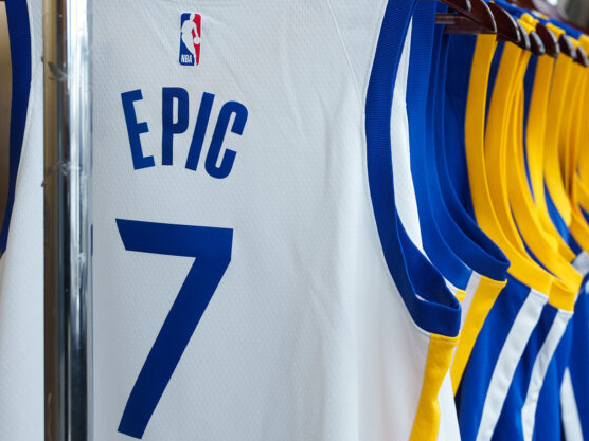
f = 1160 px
the blue number 7 at column 180, row 311 observed depth (millimeters): 929
point column 124, row 312 depth from viewpoint (millimeters): 940
range to point column 177, row 160 (millimeters): 932
point column 152, row 171 z distance from camera (millimeters): 938
lens-to-point column 270, row 333 distance (millimeters): 914
point column 270, row 333–the blue number 7 at column 180, row 311 distance (millimeters): 77
